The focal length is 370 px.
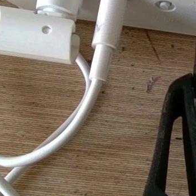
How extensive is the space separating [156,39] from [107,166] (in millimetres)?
52

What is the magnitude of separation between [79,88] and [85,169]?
30mm

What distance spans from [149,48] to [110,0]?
0.03 metres

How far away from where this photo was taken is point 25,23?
4.61 inches

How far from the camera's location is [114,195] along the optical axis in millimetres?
128

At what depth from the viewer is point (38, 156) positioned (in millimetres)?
113

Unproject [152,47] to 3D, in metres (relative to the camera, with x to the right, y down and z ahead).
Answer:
(0.022, -0.019, 0.142)

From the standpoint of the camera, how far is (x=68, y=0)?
0.12m

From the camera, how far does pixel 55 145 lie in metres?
0.11

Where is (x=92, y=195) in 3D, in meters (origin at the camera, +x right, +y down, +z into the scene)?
(-0.001, 0.034, 0.129)

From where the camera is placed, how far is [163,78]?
0.453 feet

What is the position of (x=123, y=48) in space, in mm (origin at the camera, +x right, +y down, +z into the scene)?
(10, -19, 143)

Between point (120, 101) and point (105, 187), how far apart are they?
3.1 cm

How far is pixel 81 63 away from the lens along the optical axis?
0.14 meters

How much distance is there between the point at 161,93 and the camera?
0.448ft

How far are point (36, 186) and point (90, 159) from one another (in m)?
0.02

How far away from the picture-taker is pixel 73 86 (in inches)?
5.52

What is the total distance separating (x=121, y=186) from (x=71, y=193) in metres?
0.02
